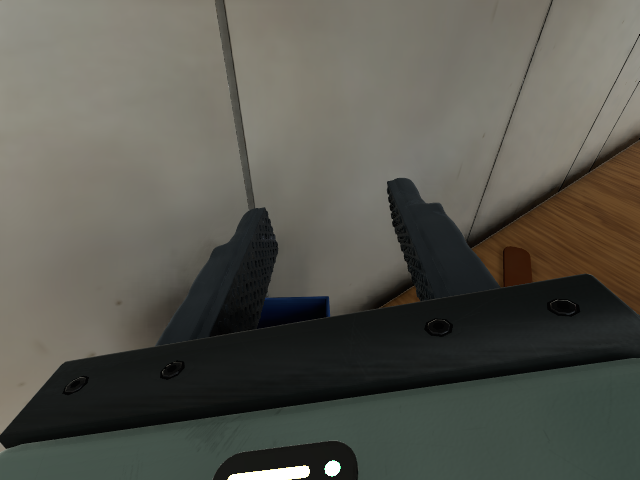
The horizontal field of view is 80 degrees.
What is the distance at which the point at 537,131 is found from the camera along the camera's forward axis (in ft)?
1.49

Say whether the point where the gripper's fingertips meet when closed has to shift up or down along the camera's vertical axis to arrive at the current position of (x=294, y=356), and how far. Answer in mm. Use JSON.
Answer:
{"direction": "down", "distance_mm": 32}

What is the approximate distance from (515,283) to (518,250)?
2.37 inches

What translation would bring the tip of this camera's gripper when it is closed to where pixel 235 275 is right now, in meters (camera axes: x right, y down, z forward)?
(-0.033, 0.023, -0.058)

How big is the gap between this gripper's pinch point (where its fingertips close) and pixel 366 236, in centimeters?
17.6

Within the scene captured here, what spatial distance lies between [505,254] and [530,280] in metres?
0.05

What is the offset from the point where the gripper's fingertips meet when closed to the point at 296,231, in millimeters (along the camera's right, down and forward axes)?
(-23, 5, 108)

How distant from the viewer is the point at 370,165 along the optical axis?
302 millimetres

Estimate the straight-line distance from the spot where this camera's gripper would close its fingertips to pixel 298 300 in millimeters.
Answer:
71

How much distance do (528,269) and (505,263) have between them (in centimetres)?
2.6

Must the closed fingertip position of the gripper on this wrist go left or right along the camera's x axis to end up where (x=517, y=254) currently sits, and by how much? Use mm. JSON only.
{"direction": "right", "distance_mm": 245}

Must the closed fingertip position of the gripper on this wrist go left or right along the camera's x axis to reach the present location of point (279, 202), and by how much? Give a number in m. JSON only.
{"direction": "left", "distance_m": 0.033}

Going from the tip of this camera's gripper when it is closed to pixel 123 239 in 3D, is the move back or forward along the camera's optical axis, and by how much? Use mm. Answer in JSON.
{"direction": "forward", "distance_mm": 24}

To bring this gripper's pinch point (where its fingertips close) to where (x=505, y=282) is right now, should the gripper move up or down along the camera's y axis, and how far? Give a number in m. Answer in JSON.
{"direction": "down", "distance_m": 0.061}

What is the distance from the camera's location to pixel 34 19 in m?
0.14

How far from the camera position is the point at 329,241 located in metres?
0.33

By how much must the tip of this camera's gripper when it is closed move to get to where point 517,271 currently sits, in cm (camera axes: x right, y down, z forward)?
(23.4, 4.9, 27.6)

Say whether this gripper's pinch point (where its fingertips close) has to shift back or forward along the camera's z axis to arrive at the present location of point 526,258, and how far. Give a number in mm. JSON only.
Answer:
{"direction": "forward", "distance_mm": 292}

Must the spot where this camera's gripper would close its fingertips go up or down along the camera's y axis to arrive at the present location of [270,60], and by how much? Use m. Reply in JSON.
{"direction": "up", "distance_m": 0.084}

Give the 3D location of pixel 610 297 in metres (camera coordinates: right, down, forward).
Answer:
(0.049, 0.010, 0.064)
